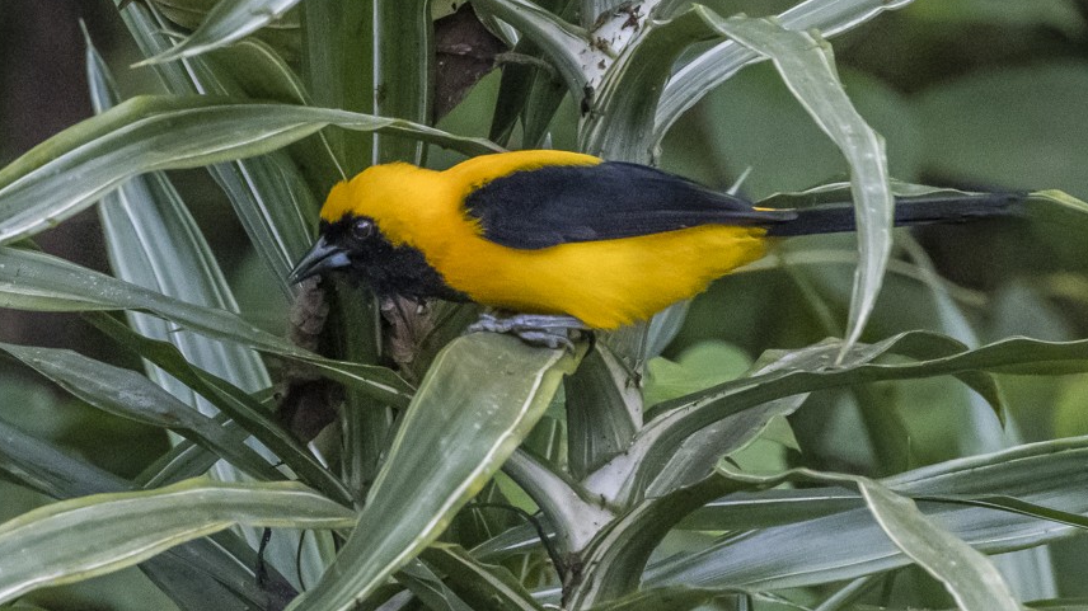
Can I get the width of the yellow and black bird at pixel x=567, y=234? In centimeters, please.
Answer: Something like 5.8 centimeters.
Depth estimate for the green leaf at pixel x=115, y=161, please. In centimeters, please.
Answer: 48.4 centimeters from the camera.
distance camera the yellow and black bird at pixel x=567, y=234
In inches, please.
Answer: Close to 24.9 inches.
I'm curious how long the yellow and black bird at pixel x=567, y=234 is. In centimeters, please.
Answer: 22.1 centimeters, roughly.
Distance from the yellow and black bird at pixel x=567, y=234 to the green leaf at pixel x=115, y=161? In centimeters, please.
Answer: Just about 18.9 centimeters.
